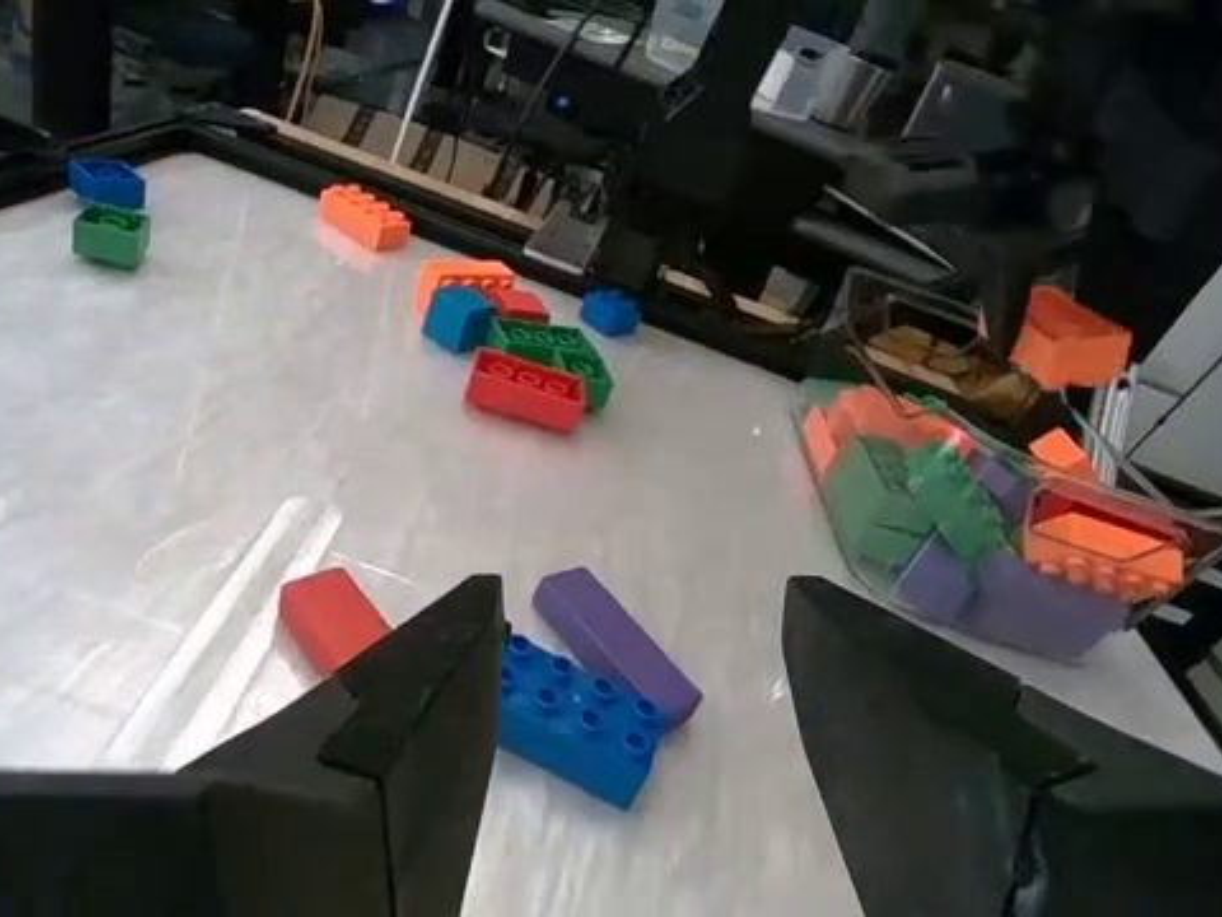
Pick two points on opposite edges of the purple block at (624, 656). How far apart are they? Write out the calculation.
Physical span ≈ 7.8 cm
Edges: (545, 577), (687, 719)
Span in the image = √((687 - 545)² + (719 - 577)²) = 201 px
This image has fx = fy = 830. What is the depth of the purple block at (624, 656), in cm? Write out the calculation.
Depth = focal length × physical span / span in the image = 830 × 7.8 / 201 = 32.2 cm
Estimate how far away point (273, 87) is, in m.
2.11
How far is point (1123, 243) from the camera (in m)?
0.32
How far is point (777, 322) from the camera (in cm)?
70.0
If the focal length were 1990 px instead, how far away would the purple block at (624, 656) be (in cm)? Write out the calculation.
Depth = focal length × physical span / span in the image = 1990 × 7.8 / 201 = 77.2 cm
